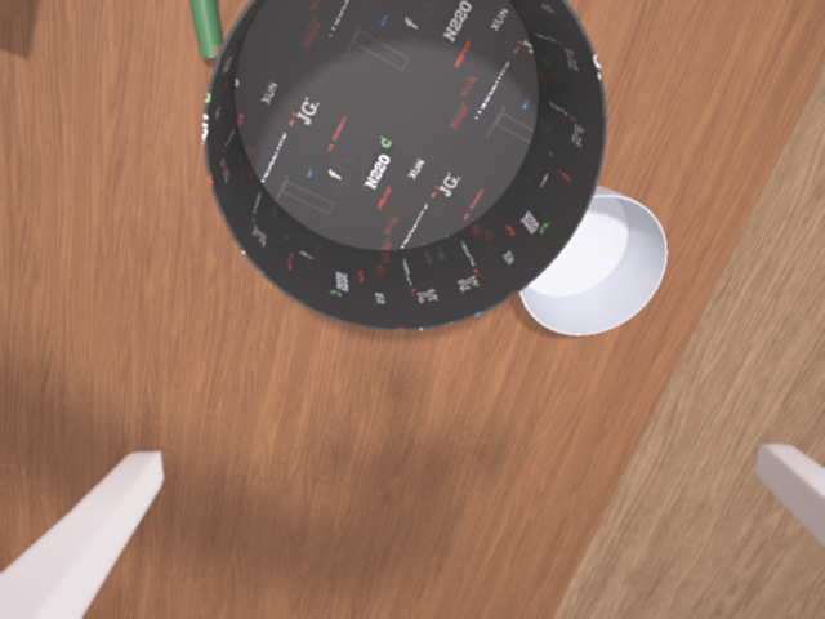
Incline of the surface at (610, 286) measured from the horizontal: 81 degrees
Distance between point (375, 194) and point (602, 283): 23.0 centimetres
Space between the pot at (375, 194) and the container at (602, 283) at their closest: 1.4 centimetres
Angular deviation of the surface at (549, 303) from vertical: 9 degrees
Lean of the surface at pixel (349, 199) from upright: 90 degrees
